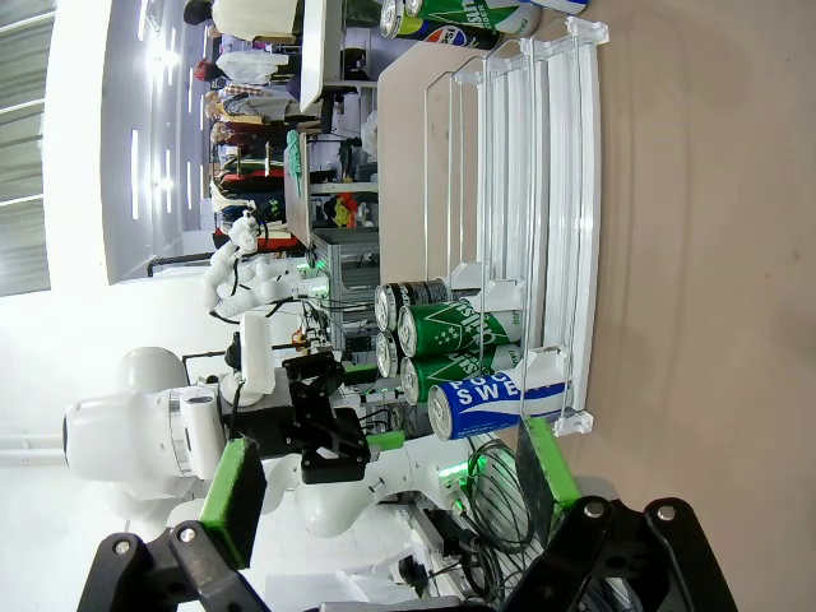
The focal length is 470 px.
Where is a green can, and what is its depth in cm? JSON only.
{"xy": [443, 328], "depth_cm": 46.1}
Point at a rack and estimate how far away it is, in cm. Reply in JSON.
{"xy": [514, 171], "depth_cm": 48.5}
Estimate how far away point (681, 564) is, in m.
0.081
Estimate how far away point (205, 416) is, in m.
0.350
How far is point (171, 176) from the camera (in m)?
5.546
